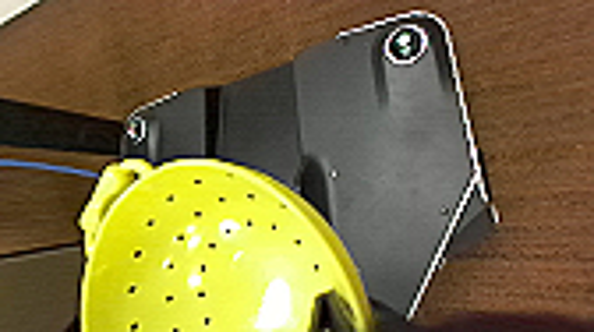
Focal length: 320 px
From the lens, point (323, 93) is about forty-nine centimetres away.
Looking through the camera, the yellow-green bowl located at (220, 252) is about sixteen centimetres away.
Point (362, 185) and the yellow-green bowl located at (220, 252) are thirty-one centimetres apart.
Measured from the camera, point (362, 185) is forty-four centimetres away.
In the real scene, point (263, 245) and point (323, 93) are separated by thirty-seven centimetres, point to point.
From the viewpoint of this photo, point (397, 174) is forty-two centimetres away.
